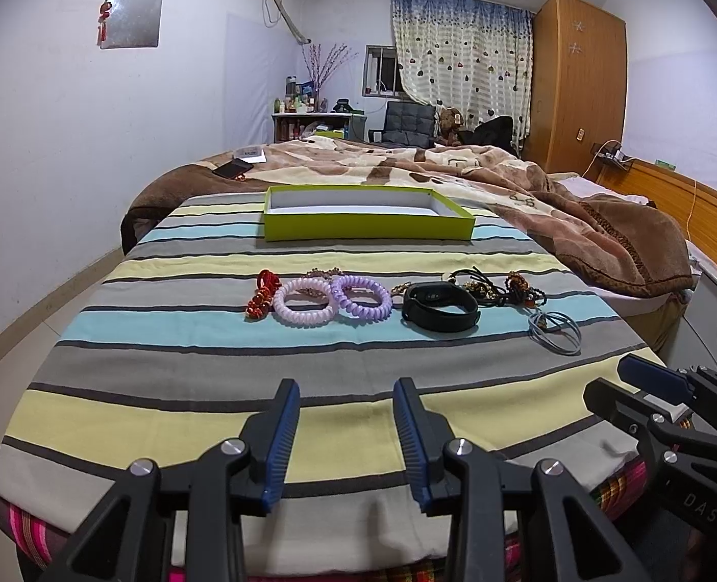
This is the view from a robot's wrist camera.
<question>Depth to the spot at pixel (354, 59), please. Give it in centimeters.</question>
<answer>236.6 cm</answer>
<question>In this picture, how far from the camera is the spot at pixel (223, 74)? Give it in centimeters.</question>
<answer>165.8 cm</answer>
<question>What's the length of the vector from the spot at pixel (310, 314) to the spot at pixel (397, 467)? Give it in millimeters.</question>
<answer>131 mm</answer>
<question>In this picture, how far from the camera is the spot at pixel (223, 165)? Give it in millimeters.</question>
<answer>921 mm</answer>
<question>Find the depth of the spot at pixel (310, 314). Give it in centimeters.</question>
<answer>23.3 cm</answer>
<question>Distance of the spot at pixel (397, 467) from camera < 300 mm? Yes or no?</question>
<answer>yes</answer>
